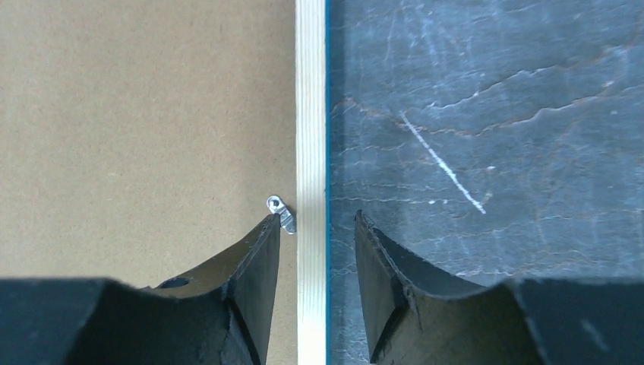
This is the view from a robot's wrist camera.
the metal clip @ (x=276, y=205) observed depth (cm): 18.3
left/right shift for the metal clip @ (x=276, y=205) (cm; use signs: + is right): -2.3
